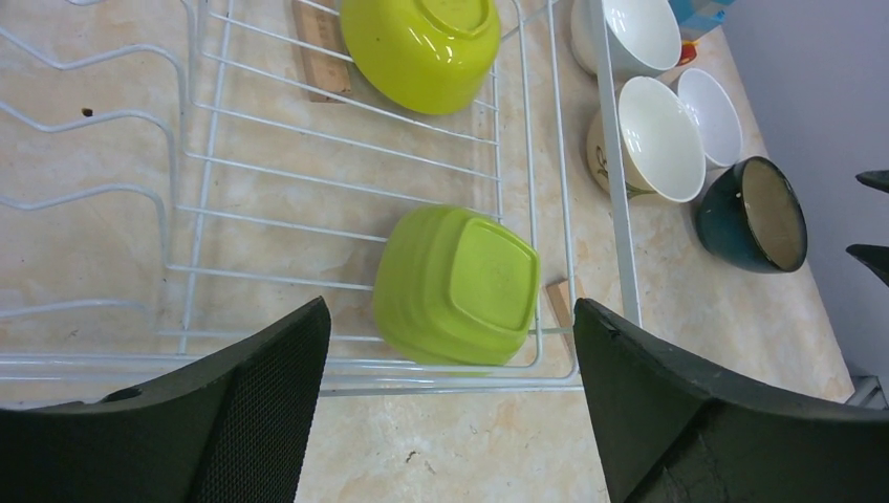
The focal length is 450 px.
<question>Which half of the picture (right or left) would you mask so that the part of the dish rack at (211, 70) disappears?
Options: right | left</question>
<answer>left</answer>
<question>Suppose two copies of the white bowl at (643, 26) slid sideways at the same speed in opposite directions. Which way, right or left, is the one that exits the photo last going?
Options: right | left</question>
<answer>left</answer>
